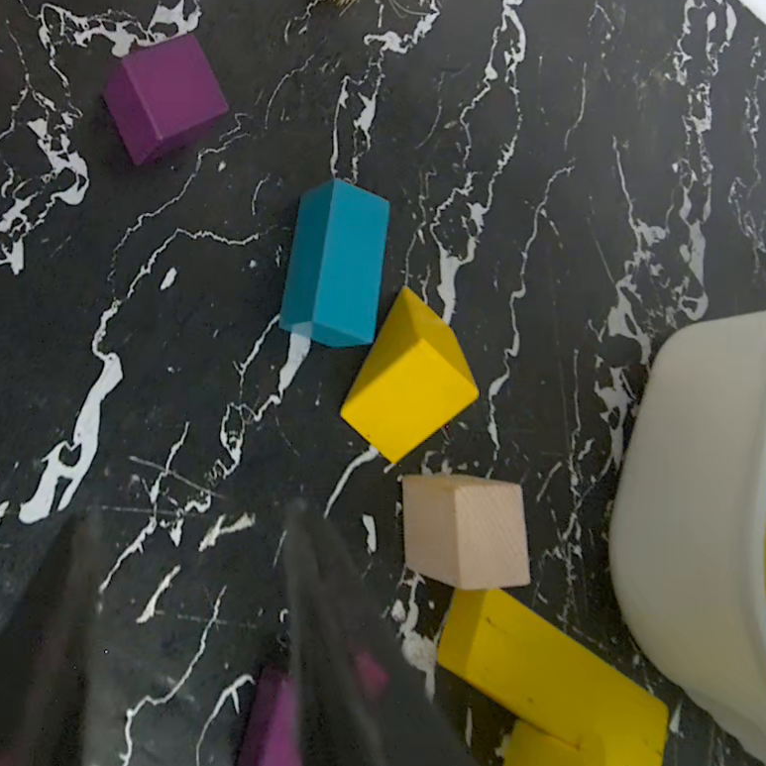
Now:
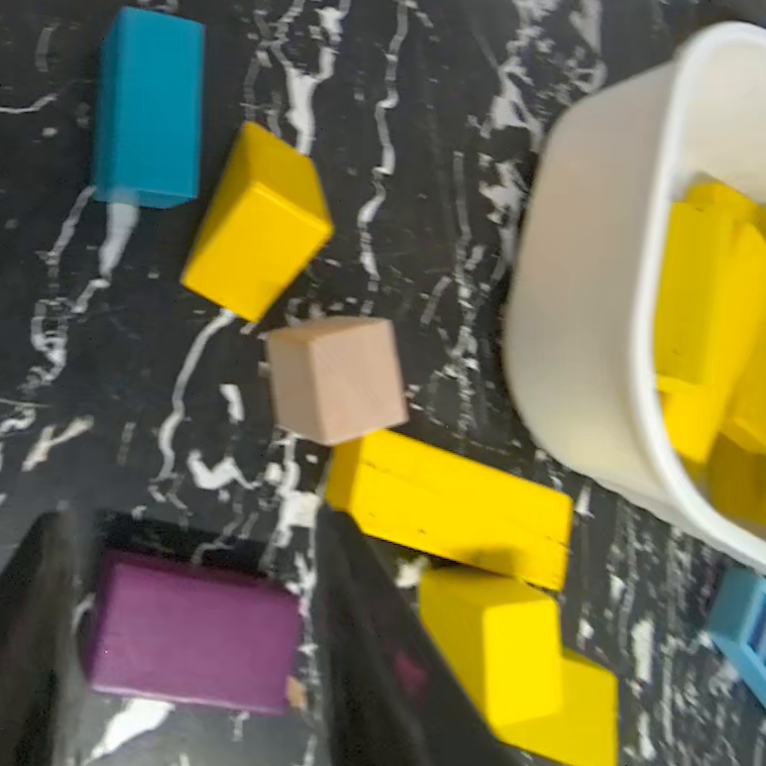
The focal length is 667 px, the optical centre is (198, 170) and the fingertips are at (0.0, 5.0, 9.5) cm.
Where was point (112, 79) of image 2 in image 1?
[315, 233]
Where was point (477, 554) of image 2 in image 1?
[578, 739]
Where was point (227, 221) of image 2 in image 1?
[388, 370]
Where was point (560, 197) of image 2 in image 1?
[669, 412]
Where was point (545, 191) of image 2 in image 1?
[652, 402]
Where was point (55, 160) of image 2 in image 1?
[253, 287]
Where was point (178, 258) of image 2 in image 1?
[339, 392]
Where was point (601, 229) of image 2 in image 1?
[714, 447]
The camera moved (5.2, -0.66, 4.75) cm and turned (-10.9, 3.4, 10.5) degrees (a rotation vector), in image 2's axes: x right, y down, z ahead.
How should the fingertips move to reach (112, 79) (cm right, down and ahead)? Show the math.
Match in image 1: (315, 233)
Lens distortion: small
Corrected for the turn = (315, 233) rotated by (10.9, -3.4, -10.5) degrees = (273, 88)
Disparity in x = 273 - 112 = 161 px
Pixels from centre = 273 - 198 = 75 px
Depth = (focal length * move right - pixels from centre * move ahead) / disparity = (667 * 5.2 - 75 * 4.75) / 161 = (3468.4 - 356.25) / 161 = 3112.15 / 161 = 19.3 cm
Right of the camera = (x - centre x) * depth / focal length = (112 - 198) * 19.3 / 667 = -2.5 cm
Down from the camera = (y - centre y) * depth / focal length = (79 - 170) * 19.3 / 667 = -2.6 cm
Offset = (right, down, depth) - fingertips = (-2.5, -2.6, 19.3) - (0.0, 5.0, 9.5) = (-2.5, -7.6, 9.8) cm
Is that point where the fingertips would close? no
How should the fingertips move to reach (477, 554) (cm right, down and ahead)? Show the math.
Match in image 1: (578, 739)
Lens distortion: small
Corrected for the turn = (578, 739) rotated by (10.9, -3.4, -10.5) degrees = (559, 475)
Disparity in x = 559 - 477 = 82 px
Pixels from centre = 559 - 198 = 361 px
Depth = (focal length * move right - pixels from centre * move ahead) / disparity = (667 * 5.2 - 361 * 4.75) / 82 = (3468.4 - 1714.75) / 82 = 1753.65 / 82 = 21.4 cm
Right of the camera ≈ 9.0 cm
Down from the camera ≈ 11.5 cm
Offset = (right, down, depth) - fingertips = (9.0, 11.5, 21.4) - (0.0, 5.0, 9.5) = (9.0, 6.5, 11.9) cm
Is that point where the fingertips would close? no
